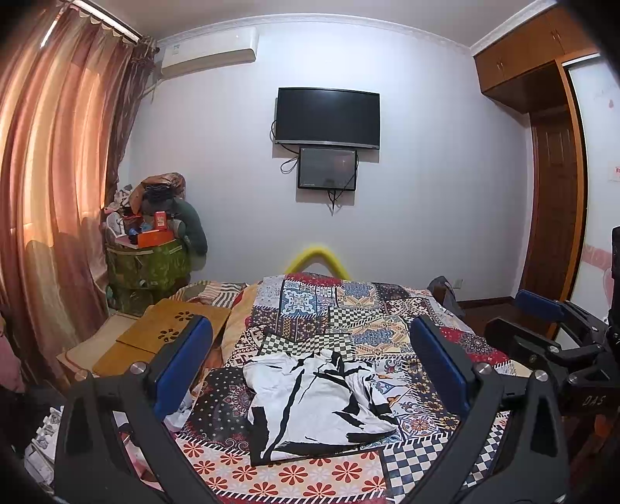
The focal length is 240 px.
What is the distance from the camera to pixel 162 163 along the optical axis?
1.588 meters

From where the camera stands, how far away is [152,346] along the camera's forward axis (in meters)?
0.581

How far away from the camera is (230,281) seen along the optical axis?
1801 mm

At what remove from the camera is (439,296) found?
1.149 m

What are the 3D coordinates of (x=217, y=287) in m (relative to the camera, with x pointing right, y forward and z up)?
(-0.474, 1.143, -0.184)

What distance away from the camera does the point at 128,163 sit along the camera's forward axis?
1.563m

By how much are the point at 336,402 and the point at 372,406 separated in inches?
2.68

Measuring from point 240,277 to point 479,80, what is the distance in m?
2.837

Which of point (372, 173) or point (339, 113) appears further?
point (372, 173)

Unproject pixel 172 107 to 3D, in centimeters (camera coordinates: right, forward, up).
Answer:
(-116.6, 148.2, 120.7)

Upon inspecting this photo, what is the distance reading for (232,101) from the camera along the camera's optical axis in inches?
58.82

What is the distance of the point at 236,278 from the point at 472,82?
9.084ft

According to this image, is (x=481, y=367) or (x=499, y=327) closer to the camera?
(x=481, y=367)

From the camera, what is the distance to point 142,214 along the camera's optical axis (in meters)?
1.414

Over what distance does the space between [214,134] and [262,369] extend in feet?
5.598

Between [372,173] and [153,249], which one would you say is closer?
[153,249]

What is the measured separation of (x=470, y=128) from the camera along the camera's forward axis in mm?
1517
